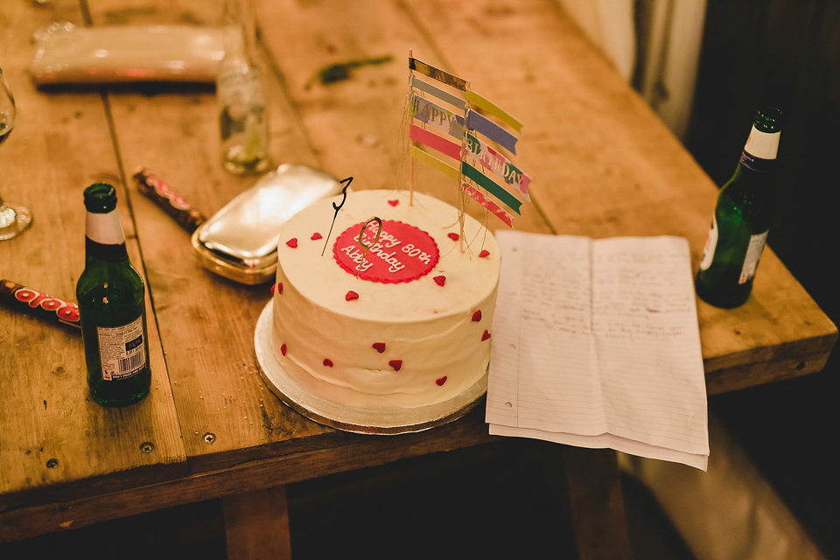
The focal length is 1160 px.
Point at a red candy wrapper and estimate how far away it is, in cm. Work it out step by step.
Position in the image: (169, 199)
Edges: (135, 171), (199, 225)
Span in the image = sqrt((199 - 135)^2 + (225 - 171)^2) = 84 px
True span: about 9.8 cm
Distance = focal length * true span / span in the image = 1160 * 9.8 / 84 = 135.3 cm
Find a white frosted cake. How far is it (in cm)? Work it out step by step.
Position in the image: (384, 301)
Edges: (274, 304), (494, 297)
Span in the image = sqrt((494 - 274)^2 + (304 - 297)^2) = 220 px
True span: about 20.9 cm
Distance = focal length * true span / span in the image = 1160 * 20.9 / 220 = 110.2 cm
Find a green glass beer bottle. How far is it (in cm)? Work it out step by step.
Position in the image: (111, 307)
Edges: (97, 183), (122, 405)
Span in the image = sqrt((122 - 97)^2 + (405 - 183)^2) = 223 px
True span: about 20.7 cm
Distance = focal length * true span / span in the image = 1160 * 20.7 / 223 = 107.7 cm
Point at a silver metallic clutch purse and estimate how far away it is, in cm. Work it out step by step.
Position in the image: (258, 223)
Edges: (207, 267), (321, 171)
Span in the image = sqrt((321 - 207)^2 + (267 - 171)^2) = 149 px
True span: about 16.5 cm
Distance = focal length * true span / span in the image = 1160 * 16.5 / 149 = 128.5 cm
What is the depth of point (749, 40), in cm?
167.3
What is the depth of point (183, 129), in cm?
153.0
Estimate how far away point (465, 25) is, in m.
1.825
